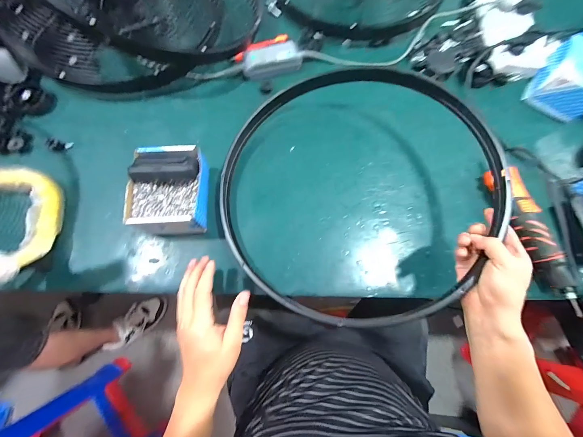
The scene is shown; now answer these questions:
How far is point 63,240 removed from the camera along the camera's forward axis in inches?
16.71

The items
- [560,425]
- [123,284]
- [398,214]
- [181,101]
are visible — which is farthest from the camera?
[181,101]

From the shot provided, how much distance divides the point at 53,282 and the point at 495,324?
0.662 meters

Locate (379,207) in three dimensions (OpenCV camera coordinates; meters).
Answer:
(0.169, -0.021, 0.482)

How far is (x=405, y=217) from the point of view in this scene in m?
0.473

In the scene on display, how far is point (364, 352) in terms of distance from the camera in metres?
0.499

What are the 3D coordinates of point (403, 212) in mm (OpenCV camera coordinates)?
(213, -11, 476)

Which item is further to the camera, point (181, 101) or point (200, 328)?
point (181, 101)

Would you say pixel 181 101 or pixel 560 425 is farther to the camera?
pixel 181 101

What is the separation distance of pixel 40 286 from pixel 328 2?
2.785 ft

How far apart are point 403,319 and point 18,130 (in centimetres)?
75.3

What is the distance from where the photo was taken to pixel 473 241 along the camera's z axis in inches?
13.40

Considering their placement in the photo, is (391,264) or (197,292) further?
(391,264)

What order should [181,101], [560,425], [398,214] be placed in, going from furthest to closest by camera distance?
[181,101] > [398,214] > [560,425]

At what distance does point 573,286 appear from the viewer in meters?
0.402

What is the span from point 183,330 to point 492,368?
1.329 feet

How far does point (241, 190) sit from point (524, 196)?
19.90 inches

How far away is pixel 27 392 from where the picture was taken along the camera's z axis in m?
0.958

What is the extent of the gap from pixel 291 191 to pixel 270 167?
63 millimetres

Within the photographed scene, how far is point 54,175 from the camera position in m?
0.457

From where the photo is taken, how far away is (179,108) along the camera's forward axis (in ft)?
1.778

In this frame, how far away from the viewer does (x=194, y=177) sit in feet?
1.372

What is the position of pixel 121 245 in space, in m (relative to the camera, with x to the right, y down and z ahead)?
(-0.296, 0.048, 0.435)
